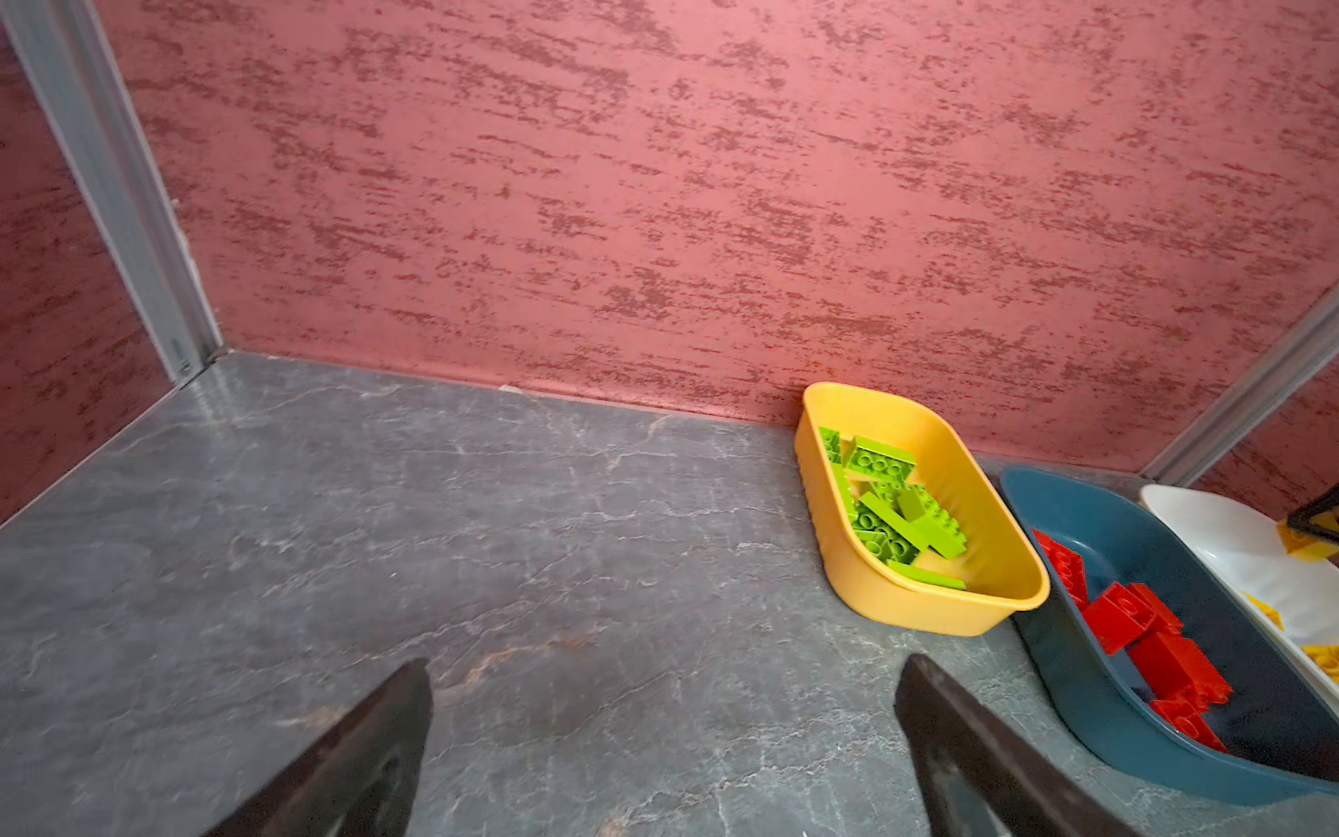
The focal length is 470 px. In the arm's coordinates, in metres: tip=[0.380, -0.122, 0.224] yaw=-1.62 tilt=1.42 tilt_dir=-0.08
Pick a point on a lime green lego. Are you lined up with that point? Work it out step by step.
Lime green lego: pixel (923, 510)
Where the gripper would land if lowered vertically: below the image
Gap right in the image: about 0.270 m
Gap up in the image: about 0.245 m
Image right, in the arm's axes = (cos(yaw), sin(yaw)) = (cos(-1.62), sin(-1.62)) = (-0.049, -0.999)
Image up, in the arm's axes = (-sin(yaw), cos(yaw)) = (0.999, -0.049)
Move = gap right * image right + gap up * image up = 0.270 * (-0.049, -0.999) + 0.245 * (0.999, -0.049) = (0.232, -0.282) m
New position = tip + move = (0.380, -0.122) + (0.232, -0.282) = (0.612, -0.404) m
Distance to move = sqrt(0.232^2 + (-0.282)^2) = 0.365 m
Lined up (within 0.02 m)? 0.365 >= 0.02, so no
